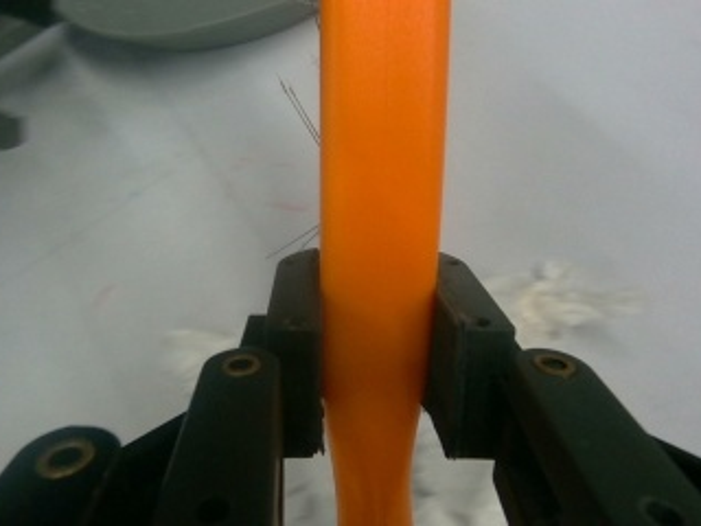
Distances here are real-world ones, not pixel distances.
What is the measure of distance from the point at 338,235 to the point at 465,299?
2.5cm

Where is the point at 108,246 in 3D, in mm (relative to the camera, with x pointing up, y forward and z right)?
(8, 234, -122)

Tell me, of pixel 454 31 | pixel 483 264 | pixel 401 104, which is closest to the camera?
pixel 401 104

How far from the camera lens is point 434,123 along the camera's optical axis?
0.081 m

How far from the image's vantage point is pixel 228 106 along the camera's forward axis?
0.257 m

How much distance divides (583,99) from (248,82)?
0.173 m

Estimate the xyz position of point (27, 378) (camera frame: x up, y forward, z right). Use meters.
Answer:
(-0.054, 0.214, -0.151)

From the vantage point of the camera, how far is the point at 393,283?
3.36 inches

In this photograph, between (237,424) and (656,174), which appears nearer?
(237,424)

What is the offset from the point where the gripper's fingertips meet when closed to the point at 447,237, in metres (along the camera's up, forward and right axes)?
(0.018, 0.106, 0.041)

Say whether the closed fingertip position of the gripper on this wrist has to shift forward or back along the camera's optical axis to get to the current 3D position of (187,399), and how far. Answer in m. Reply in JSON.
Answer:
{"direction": "forward", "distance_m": 0.091}

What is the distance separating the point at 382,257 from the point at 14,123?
0.188 metres

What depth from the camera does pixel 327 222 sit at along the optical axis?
8.5 centimetres

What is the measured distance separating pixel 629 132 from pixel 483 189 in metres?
0.074

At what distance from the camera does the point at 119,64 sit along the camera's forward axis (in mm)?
275

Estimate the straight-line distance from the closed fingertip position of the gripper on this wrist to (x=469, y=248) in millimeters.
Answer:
115

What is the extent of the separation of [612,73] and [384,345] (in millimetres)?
223

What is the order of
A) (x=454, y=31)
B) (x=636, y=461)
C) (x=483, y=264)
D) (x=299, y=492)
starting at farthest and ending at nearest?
1. (x=454, y=31)
2. (x=483, y=264)
3. (x=299, y=492)
4. (x=636, y=461)

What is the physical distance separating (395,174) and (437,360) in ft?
0.112

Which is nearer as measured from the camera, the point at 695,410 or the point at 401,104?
the point at 401,104

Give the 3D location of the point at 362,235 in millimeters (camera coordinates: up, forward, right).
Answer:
(5, 83, 2)

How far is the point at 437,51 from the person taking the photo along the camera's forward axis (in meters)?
0.079

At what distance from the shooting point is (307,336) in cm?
7.5

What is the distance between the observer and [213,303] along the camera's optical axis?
8.61 inches

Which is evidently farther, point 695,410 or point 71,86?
point 71,86

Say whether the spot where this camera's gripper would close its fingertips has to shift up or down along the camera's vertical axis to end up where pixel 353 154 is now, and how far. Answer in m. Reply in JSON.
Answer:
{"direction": "up", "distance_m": 0.025}

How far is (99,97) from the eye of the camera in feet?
0.881
